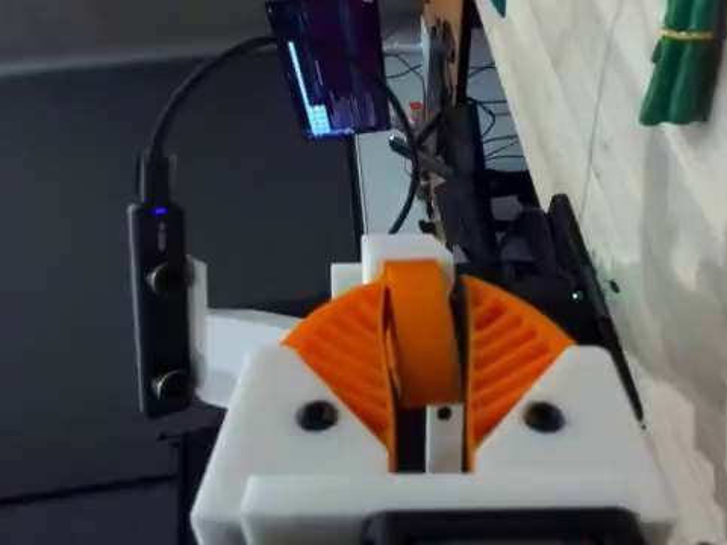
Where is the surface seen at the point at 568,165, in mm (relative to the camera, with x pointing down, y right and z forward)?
(-91, 174, 454)

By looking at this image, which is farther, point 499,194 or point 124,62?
point 124,62

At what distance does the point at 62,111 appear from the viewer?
3.220 m

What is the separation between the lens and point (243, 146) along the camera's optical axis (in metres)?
2.982

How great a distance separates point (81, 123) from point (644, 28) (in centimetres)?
338.8

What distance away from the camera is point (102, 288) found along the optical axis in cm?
262.1

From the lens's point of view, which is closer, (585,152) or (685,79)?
(685,79)

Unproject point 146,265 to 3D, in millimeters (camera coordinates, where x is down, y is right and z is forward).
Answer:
(-4, -124, 332)

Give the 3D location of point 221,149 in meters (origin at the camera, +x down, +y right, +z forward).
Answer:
(-0.649, -0.735, 2.979)

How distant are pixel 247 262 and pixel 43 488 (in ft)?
3.811

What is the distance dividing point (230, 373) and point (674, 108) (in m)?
0.275

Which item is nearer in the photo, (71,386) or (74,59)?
(71,386)

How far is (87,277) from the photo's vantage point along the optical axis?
265.6 centimetres

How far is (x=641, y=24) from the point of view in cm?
30.9

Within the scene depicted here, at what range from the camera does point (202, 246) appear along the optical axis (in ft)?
8.864

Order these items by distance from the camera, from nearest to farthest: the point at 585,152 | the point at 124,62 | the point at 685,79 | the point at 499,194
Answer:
the point at 685,79, the point at 585,152, the point at 499,194, the point at 124,62

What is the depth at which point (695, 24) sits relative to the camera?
0.234 meters

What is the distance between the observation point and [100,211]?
2.846 m

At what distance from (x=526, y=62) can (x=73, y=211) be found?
9.197ft

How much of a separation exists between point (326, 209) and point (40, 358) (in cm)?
137.8

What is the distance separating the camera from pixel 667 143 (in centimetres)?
29.5

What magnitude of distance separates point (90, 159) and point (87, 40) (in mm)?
877

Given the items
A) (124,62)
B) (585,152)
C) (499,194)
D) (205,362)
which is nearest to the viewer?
(205,362)
